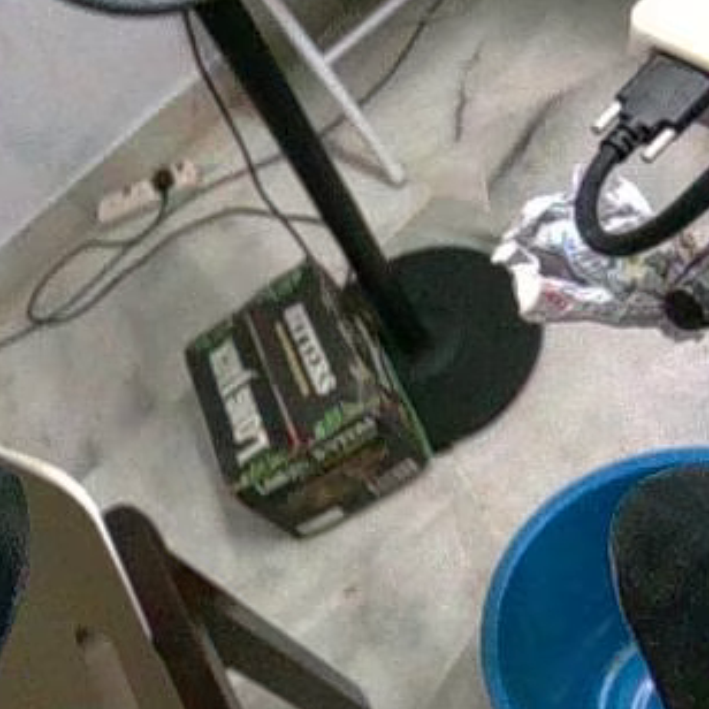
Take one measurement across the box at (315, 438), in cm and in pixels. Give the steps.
True size ≈ 25.8 cm
Edge pixels: (248, 303), (353, 513)
Size in the image = √((353 − 248)² + (513 − 303)²) = 235 px
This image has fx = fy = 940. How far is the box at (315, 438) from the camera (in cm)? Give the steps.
Depth = focal length × true size ÷ size in the image = 940 × 25.8 ÷ 235 = 103.2 cm
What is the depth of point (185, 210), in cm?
140.6
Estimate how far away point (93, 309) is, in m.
1.392
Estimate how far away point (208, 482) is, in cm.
113.5
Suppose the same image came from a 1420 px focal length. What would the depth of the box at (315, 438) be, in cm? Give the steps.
Depth = focal length × true size ÷ size in the image = 1420 × 25.8 ÷ 235 = 155.9 cm
